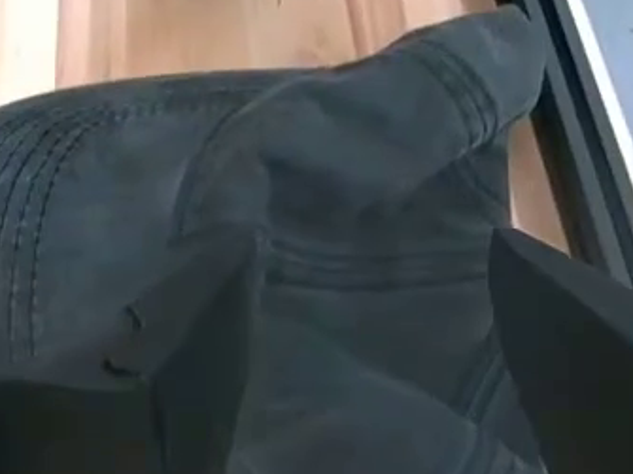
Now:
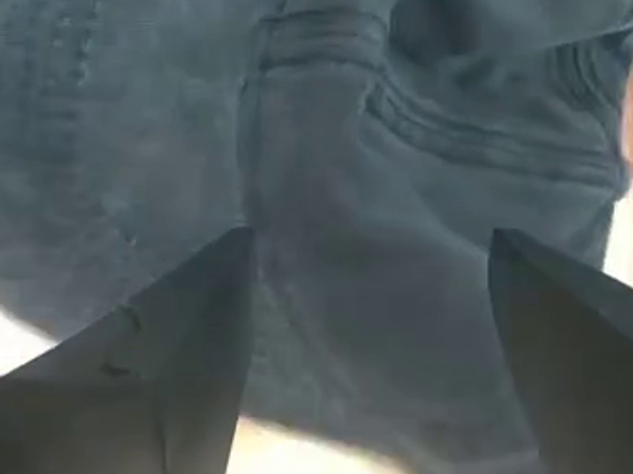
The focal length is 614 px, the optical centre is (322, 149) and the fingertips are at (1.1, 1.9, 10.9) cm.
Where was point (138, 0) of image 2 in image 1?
[69, 253]
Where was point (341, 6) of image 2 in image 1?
[222, 222]
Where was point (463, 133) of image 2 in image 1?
[376, 264]
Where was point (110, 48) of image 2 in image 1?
[56, 298]
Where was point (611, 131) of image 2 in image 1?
[497, 218]
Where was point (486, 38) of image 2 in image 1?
[357, 197]
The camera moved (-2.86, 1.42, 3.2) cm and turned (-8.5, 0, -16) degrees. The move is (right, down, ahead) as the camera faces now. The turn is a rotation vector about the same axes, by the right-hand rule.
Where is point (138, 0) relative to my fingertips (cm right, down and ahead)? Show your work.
Match in image 1: (69, 253)
Lens distortion: small
Corrected for the turn = (69, 253) rotated by (8.5, 0, 16) degrees = (64, 89)
Parallax in y = 89 - 0 = 89 px
Pixels from centre = 89 - 149 = -60 px
Depth = (focal length · move down - pixels from centre · move ahead) / parallax = (614 · 1.42 - (-60) · 3.2) / 89 = (871.88 - (-192)) / 89 = 1063.88 / 89 = 12.0 cm
Right of the camera = (x - centre x) · depth / focal length = (138 - 322) · 12.0 / 614 = -3.6 cm
Down from the camera = (y - centre y) · depth / focal length = (0 - 149) · 12.0 / 614 = -2.9 cm
From the fingertips = (right, down, depth) - fingertips = (-3.6, -2.9, 12.0) - (1.1, 1.9, 10.9) = (-4.7, -4.8, 1.1) cm
Between the fingers? no
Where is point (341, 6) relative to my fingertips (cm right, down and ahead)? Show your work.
Match in image 1: (222, 222)
Lens distortion: small
Corrected for the turn = (222, 222) rotated by (8.5, 0, 16) degrees = (219, 101)
Parallax in x = 219 - 341 = -122 px
Pixels from centre = 219 - 322 = -103 px
Depth = (focal length · move right - pixels from centre · move ahead) / parallax = (614 · (-2.86) - (-103) · 3.2) / (-122) = (-1756.04 - (-329.6)) / (-122) = -1426.44 / (-122) = 11.7 cm
Right of the camera = (x - centre x) · depth / focal length = (341 - 322) · 11.7 / 614 = 0.4 cm
Down from the camera = (y - centre y) · depth / focal length = (6 - 149) · 11.7 / 614 = -2.7 cm
From the fingertips = (right, down, depth) - fingertips = (0.4, -2.7, 11.7) - (1.1, 1.9, 10.9) = (-0.7, -4.6, 0.8) cm
Between the fingers? no
